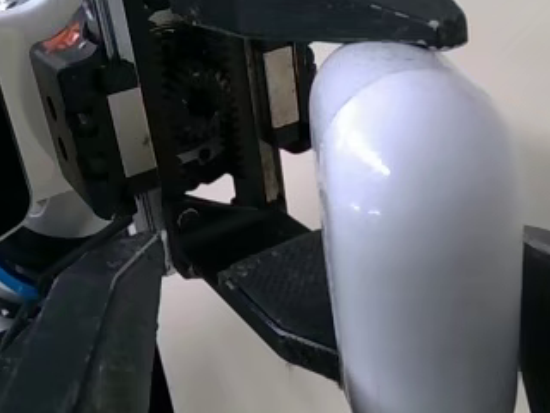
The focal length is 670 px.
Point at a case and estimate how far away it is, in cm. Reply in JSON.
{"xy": [418, 283], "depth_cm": 7.0}
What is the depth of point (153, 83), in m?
0.14
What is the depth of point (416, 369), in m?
0.07
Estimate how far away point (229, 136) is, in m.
0.16
